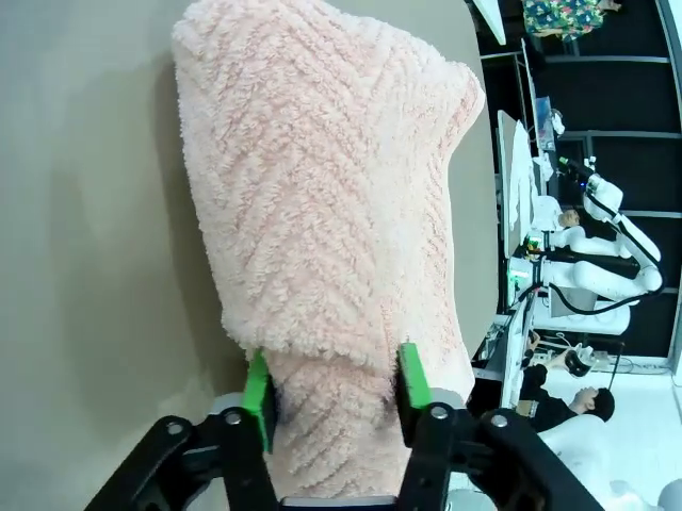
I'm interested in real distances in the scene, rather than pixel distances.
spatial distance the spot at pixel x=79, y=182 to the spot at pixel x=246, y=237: 63 mm
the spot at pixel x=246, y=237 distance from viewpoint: 114 mm
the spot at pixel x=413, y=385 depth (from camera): 119 mm
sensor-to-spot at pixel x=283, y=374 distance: 122 mm
